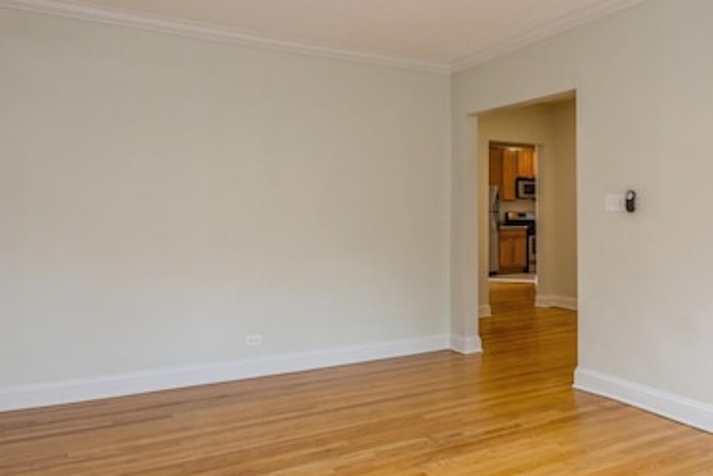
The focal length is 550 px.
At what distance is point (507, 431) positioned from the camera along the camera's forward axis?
122 inches

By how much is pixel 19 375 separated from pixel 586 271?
12.4ft

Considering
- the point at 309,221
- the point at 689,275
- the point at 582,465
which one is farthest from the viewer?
the point at 309,221

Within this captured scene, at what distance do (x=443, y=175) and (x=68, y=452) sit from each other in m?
3.54

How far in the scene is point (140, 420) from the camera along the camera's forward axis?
339 cm

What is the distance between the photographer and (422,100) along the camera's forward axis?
16.2ft

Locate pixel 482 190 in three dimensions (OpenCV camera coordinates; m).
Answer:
(1.61, -0.60, 6.97)

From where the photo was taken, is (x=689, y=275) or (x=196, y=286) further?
(x=196, y=286)

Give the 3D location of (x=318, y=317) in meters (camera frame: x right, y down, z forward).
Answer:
(-0.30, 0.64, 4.53)

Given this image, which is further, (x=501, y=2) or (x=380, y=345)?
(x=380, y=345)

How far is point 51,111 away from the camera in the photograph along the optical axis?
11.9 ft

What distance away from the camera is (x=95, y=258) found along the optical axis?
12.4 feet

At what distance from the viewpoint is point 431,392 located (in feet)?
12.6

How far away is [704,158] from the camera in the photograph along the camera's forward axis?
9.93 ft

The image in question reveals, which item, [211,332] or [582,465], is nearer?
[582,465]

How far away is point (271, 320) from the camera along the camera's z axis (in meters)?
4.34

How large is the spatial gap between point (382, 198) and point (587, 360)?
6.79 ft

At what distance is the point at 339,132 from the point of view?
4.58 metres

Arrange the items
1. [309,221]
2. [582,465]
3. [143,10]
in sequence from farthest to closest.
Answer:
[309,221] > [143,10] > [582,465]

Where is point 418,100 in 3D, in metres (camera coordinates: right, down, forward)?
(0.57, -1.24, 4.93)

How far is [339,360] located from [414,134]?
2.07m

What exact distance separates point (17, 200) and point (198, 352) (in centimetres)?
155

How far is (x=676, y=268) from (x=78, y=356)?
12.5 feet
